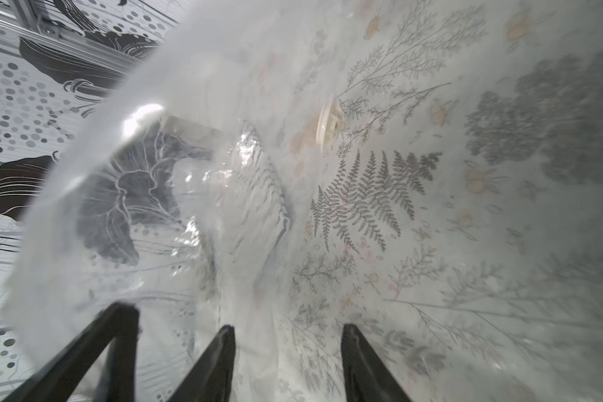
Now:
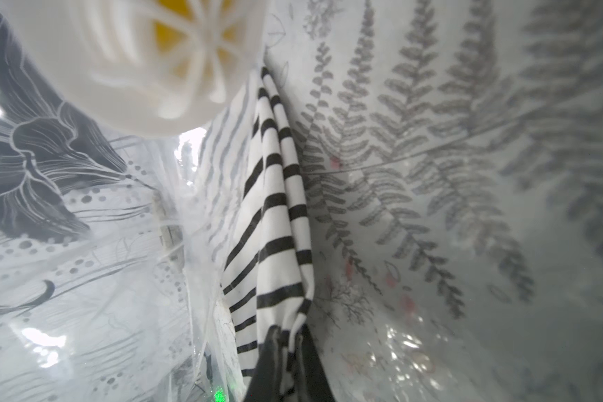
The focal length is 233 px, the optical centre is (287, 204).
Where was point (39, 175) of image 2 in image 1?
[123, 207]
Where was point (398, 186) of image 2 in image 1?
[364, 208]
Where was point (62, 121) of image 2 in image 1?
[151, 175]
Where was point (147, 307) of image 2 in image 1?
[155, 342]
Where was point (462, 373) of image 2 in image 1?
[384, 275]
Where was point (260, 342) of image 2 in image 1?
moved
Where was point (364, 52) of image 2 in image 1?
[355, 165]
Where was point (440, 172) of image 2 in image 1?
[376, 201]
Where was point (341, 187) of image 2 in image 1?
[344, 211]
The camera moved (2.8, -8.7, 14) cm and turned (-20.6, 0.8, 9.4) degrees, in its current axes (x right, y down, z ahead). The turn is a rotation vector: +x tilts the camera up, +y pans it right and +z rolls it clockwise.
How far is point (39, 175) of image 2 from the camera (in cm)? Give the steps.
Match in image 1: (123, 207)
Lens distortion: small
Without the rotation = (123, 207) rotated by (20.6, -0.8, -9.4) degrees = (107, 149)
Parallax in x = 107 - 39 = 68 px
Pixels from centre = 107 - 287 = -180 px
Depth = (focal length · move right - pixels from centre · move ahead) / parallax = (233 · 2.8 - (-180) · 14) / 68 = (652.4 - (-2520)) / 68 = 3172.4 / 68 = 46.7 cm
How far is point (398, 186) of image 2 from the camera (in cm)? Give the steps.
Match in image 1: (364, 208)
Lens distortion: small
Without the rotation = (364, 208) rotated by (20.6, -0.8, -9.4) degrees = (358, 108)
Parallax in y = 108 - 186 = -78 px
Pixels from centre = 108 - 204 = -96 px
Depth = (focal length · move down - pixels from centre · move ahead) / parallax = (233 · (-8.7) - (-96) · 14) / (-78) = (-2027.1 - (-1344)) / (-78) = -683.1 / (-78) = 8.8 cm
